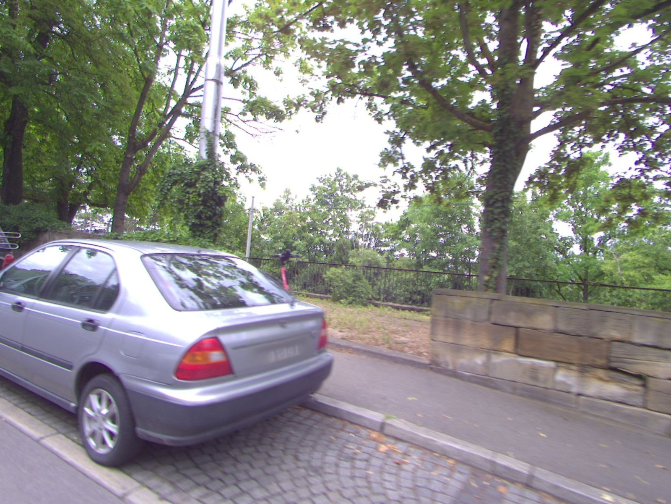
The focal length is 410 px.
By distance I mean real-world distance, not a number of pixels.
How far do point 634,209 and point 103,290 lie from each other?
981 centimetres

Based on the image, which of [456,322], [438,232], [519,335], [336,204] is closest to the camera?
[519,335]

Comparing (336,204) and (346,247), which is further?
(336,204)

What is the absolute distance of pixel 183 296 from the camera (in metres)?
4.14

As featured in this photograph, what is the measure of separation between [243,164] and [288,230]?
24.2 meters

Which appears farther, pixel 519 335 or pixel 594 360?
pixel 519 335

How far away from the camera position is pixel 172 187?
8.23 metres

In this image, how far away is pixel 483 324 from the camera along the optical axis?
181 inches

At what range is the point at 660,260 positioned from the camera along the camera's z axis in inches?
905

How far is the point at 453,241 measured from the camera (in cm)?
3230

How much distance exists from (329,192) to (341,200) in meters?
1.27

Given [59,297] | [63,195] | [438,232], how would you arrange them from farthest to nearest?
[438,232], [63,195], [59,297]

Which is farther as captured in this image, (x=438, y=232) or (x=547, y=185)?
(x=438, y=232)

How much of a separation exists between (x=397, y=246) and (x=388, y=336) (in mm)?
26841

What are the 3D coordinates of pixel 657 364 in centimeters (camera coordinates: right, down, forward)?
(300, 100, 370)

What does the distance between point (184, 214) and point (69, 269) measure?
4.87 m

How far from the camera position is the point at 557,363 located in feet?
13.6

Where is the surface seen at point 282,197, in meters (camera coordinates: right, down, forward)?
(-4.60, -4.56, 36.26)

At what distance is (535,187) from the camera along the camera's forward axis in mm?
9062

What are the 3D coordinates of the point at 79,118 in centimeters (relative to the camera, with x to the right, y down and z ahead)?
(-691, -347, 1160)

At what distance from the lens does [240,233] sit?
1513 inches

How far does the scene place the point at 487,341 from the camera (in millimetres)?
4594

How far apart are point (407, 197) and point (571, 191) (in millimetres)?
3532
